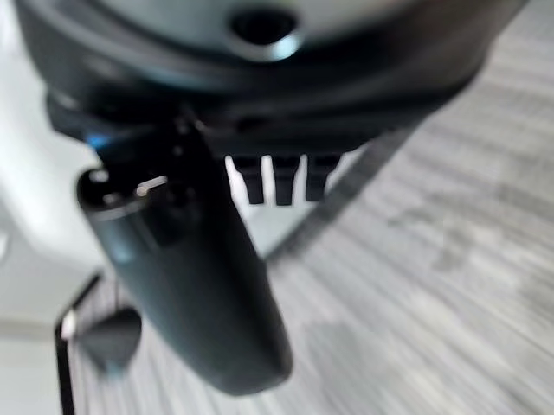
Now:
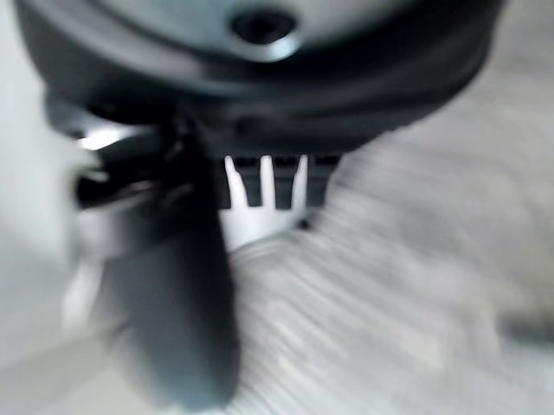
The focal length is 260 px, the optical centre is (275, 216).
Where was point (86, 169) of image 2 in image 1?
on the gripper
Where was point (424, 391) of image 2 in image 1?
out of view
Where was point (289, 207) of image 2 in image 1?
on the gripper
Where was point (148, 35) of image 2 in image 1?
on the gripper
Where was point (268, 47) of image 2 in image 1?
moved
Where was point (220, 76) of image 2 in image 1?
on the gripper
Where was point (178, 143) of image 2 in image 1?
on the gripper
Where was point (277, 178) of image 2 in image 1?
on the gripper
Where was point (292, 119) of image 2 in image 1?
on the gripper
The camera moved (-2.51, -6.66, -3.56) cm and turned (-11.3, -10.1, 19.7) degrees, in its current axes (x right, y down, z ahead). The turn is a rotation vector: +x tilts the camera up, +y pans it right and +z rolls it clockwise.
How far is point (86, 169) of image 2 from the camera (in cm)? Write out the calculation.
In image 1: it moves with the camera, so can't triangulate
Depth by eye ≈ 5.4 cm
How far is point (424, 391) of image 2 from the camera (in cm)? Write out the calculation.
In image 1: out of view, so can't triangulate
Depth by eye ≈ 59.4 cm
